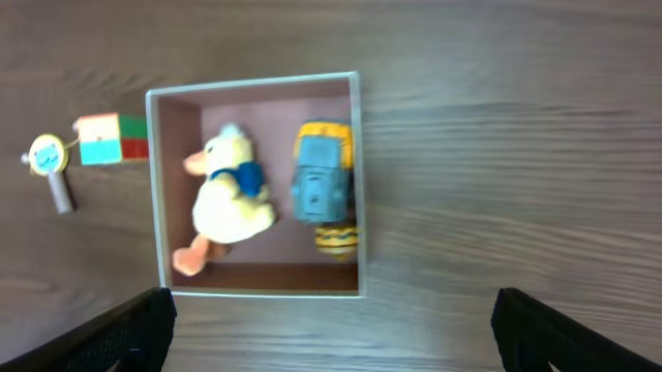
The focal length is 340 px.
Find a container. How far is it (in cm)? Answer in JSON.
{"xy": [274, 267], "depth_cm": 38.8}
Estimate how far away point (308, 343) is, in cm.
39.3
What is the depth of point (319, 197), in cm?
31.1
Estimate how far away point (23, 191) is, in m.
0.440
